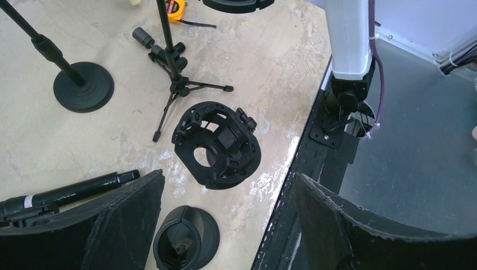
With 0.1 m more along my pointing direction, would I still be short of the small black tripod stand at pixel x=171, y=59? Answer in JSON.
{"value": true}

How far to the left or right of where the gripper is pointing is the small black tripod stand at pixel x=171, y=59? [metres] Answer in JSON. Count right as positive.
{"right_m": -0.102}

